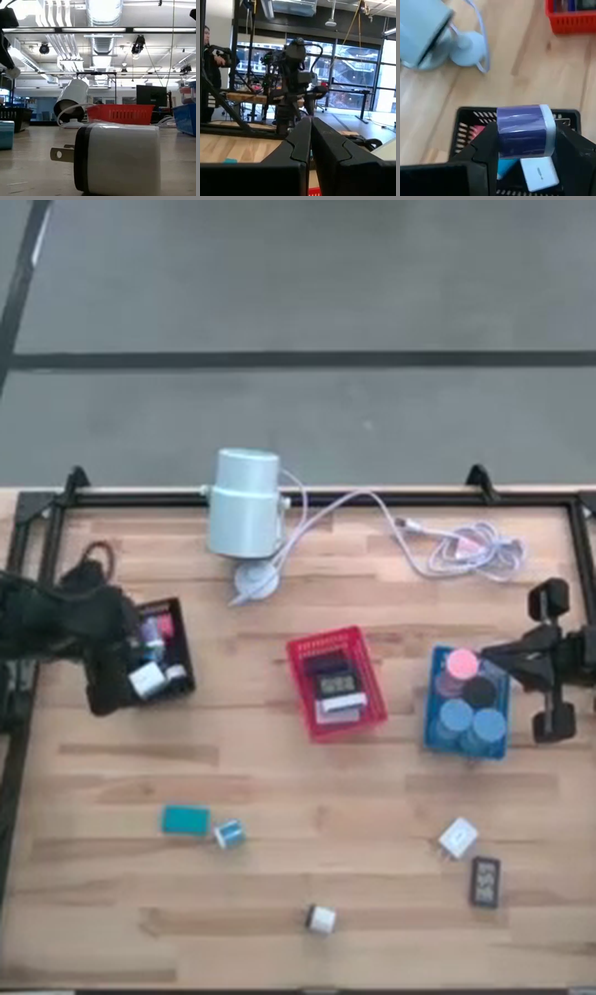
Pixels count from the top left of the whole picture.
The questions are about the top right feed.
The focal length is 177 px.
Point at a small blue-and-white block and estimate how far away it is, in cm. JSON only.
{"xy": [522, 130], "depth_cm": 9.2}
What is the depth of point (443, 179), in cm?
3.6
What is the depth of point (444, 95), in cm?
29.6
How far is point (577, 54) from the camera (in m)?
0.285
